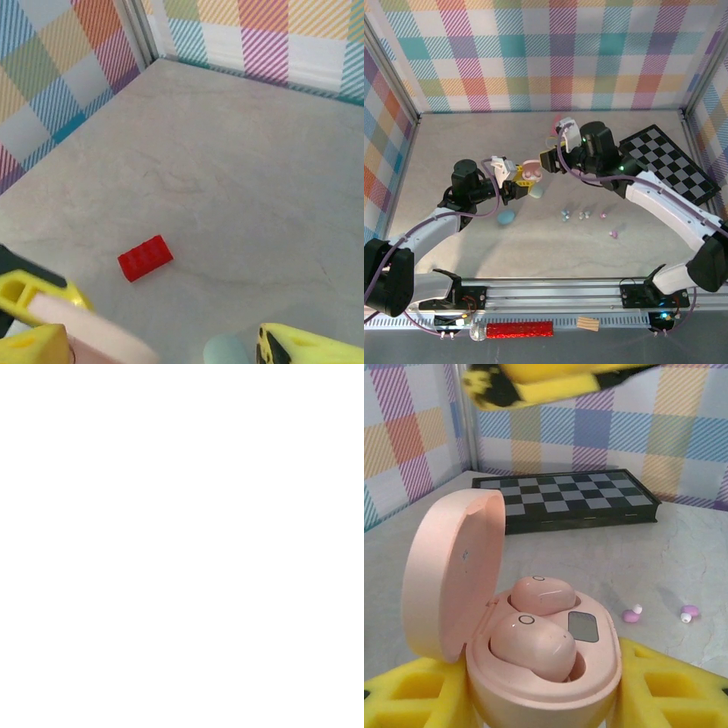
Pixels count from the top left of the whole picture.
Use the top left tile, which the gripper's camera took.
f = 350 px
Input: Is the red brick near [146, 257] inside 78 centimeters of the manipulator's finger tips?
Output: yes
